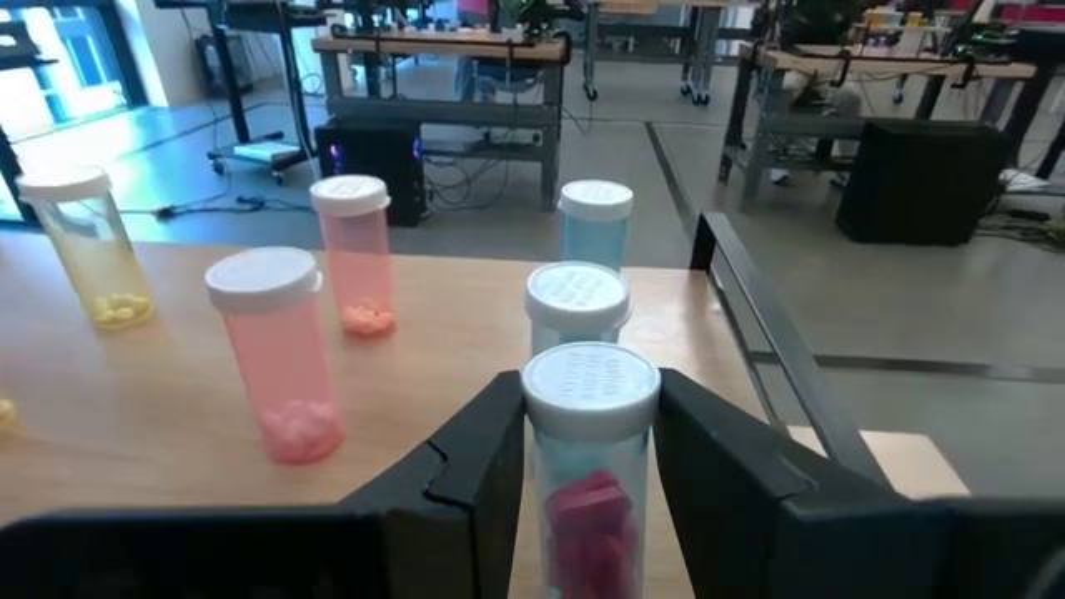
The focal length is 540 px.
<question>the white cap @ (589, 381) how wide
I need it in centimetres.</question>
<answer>2.4 centimetres</answer>
